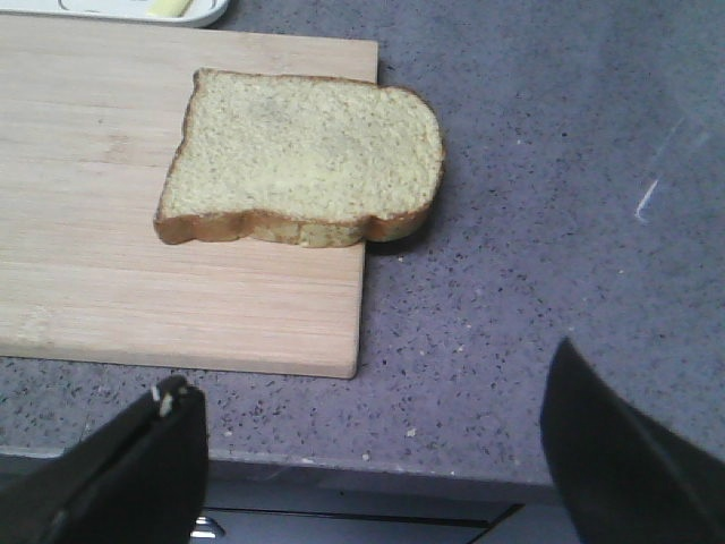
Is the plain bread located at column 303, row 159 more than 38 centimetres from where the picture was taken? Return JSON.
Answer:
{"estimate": false}
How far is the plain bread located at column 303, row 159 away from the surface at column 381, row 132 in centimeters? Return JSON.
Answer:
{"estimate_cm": 4.7}
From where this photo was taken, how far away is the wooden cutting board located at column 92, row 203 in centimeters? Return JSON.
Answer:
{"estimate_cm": 29.2}
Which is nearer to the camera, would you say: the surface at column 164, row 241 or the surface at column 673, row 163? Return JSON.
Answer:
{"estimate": "surface at column 164, row 241"}
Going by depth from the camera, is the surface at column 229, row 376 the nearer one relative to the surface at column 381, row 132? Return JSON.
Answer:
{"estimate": true}
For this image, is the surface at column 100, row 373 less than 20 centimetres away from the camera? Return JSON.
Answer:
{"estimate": false}
